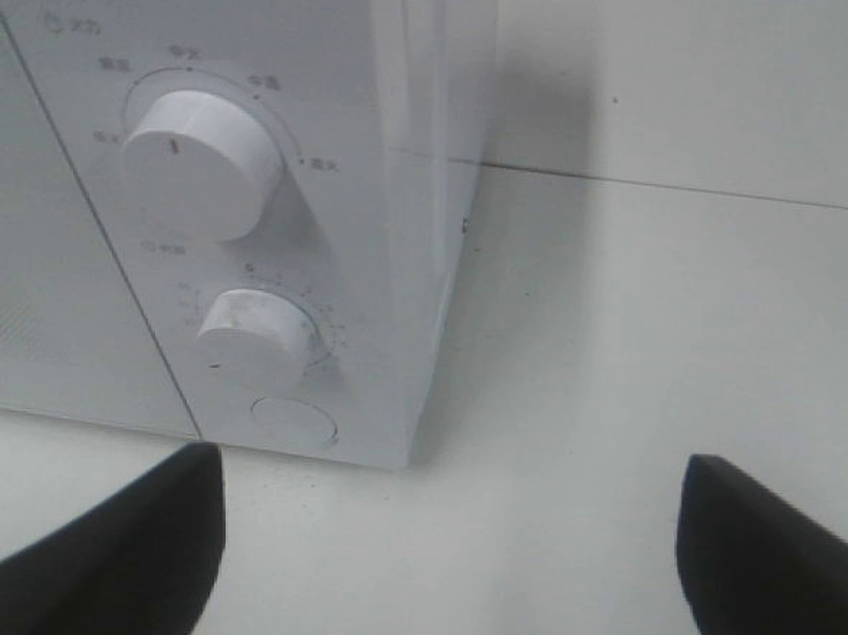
Please estimate how far the round button @ [291, 420] lies ahead of the gripper tips along its pointing axis. I need it in centimetres. Approximately 15.9 centimeters
How far is the round button @ [291, 420] displaced sideways from the gripper fingers in centimetres? Left: 6.6 centimeters
